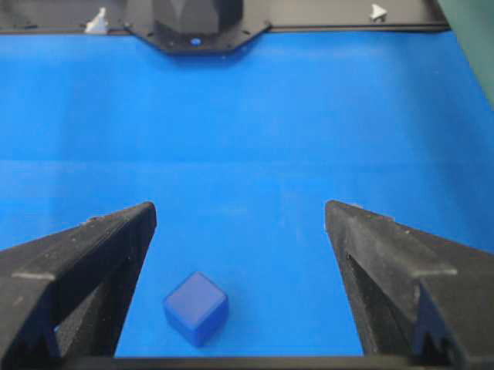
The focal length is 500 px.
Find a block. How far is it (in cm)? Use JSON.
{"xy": [196, 307], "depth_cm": 39.9}
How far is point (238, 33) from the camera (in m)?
0.664
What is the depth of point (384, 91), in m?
0.627
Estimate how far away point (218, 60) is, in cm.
65.5
